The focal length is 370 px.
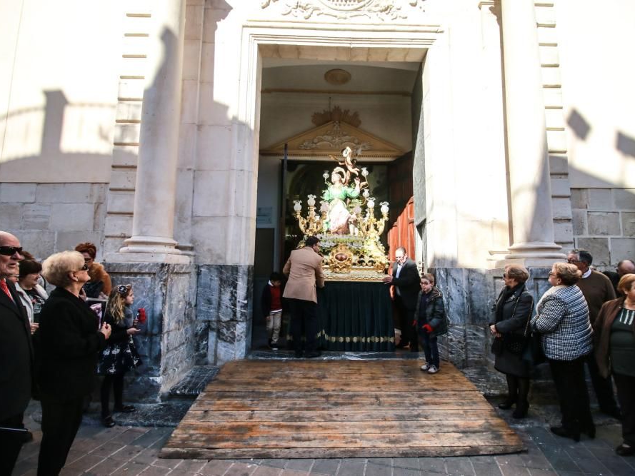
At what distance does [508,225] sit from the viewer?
5461 mm

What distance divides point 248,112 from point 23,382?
4.61m

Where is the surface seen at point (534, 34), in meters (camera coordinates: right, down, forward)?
(3.14, -2.94, 5.25)

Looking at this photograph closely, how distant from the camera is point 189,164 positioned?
18.6ft

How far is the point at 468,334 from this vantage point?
17.1 ft

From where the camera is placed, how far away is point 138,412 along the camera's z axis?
13.4 feet

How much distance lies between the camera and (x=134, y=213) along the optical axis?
4918 millimetres

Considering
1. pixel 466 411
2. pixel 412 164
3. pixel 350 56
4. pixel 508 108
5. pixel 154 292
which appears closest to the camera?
pixel 466 411

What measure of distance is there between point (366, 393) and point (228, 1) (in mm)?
6123

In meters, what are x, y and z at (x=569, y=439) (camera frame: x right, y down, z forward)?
(2.46, 1.97, 3.53)

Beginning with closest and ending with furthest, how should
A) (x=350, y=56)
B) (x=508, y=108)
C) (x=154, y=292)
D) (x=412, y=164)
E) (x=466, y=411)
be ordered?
(x=466, y=411)
(x=154, y=292)
(x=508, y=108)
(x=350, y=56)
(x=412, y=164)

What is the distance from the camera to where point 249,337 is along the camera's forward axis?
18.6 ft

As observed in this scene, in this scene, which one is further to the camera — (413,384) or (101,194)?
(101,194)

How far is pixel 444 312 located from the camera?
4.53m

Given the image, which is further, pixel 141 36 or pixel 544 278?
pixel 141 36

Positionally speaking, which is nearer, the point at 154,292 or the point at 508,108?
the point at 154,292

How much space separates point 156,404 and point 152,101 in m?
3.80

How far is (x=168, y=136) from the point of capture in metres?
5.07

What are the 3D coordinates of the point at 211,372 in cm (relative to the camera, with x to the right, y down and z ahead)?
(-140, 179, 498)

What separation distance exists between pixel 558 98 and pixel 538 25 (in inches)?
50.6

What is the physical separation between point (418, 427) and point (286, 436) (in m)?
1.23

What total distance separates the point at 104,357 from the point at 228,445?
159 centimetres

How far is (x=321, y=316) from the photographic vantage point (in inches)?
232
